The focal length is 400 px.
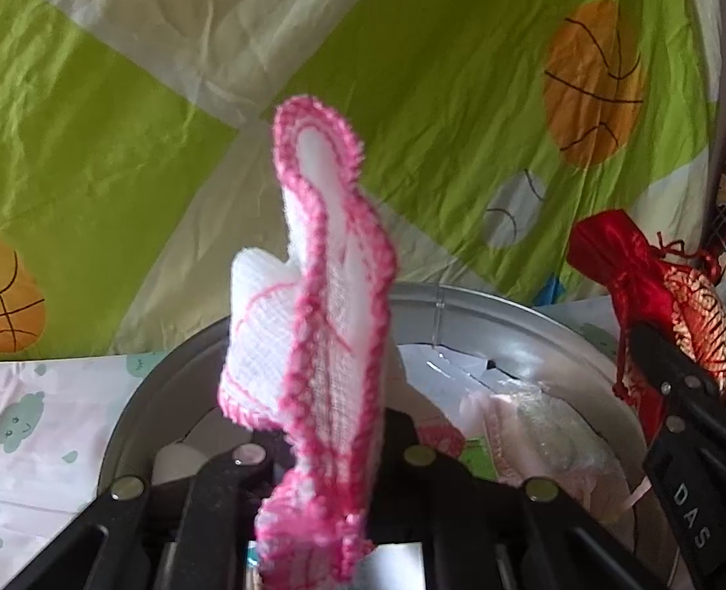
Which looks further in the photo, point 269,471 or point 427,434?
point 427,434

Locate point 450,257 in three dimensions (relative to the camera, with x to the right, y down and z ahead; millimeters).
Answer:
(74, -31, 328)

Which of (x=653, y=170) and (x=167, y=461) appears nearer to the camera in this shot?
(x=167, y=461)

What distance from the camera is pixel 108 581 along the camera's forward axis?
1.60 inches

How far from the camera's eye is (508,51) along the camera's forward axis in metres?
0.250

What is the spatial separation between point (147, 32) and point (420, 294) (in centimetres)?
25.0

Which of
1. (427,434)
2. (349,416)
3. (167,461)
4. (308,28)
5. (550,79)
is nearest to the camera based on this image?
(349,416)

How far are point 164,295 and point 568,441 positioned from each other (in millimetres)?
293

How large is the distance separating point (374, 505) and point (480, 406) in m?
0.166

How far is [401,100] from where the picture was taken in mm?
256

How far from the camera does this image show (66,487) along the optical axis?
0.175 metres

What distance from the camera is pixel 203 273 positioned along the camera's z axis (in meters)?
0.283

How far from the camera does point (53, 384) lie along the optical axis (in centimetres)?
25.1

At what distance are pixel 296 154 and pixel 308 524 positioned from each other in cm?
7.3

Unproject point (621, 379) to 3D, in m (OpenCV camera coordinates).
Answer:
(0.109, 0.036, 0.138)

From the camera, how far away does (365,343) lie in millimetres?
72

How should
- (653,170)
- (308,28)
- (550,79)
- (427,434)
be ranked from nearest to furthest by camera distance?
(427,434), (308,28), (550,79), (653,170)

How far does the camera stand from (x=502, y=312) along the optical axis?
261 mm

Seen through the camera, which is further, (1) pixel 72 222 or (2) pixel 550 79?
(2) pixel 550 79

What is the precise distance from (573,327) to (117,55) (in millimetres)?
422

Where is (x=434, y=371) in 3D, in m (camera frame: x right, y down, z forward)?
(0.052, 0.056, 0.281)

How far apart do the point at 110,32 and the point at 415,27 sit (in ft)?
0.642

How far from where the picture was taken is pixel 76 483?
0.180m
